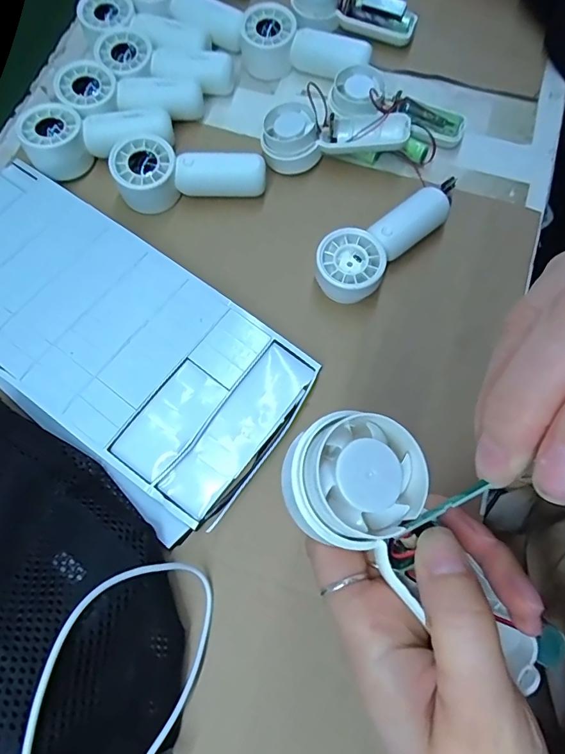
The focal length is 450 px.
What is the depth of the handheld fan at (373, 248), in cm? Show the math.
Opposite edges: (315, 277), (448, 212)
Real span ≈ 10.7 cm
Apparent span = √((448 - 315)² + (277 - 212)²) = 148 px
Depth = focal length × real span / apparent span = 450 × 10.7 / 148 = 32.5 cm
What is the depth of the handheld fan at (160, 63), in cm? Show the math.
Opposite edges: (93, 48), (234, 75)
Real span ≈ 12.1 cm
Apparent span = √((234 - 93)² + (75 - 48)²) = 144 px
Depth = focal length × real span / apparent span = 450 × 12.1 / 144 = 37.8 cm
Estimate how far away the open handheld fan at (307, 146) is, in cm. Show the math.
Opposite edges: (260, 138), (409, 138)
Real span ≈ 11.6 cm
Apparent span = 409 - 260 = 149 px
Depth = focal length × real span / apparent span = 450 × 11.6 / 149 = 35.0 cm
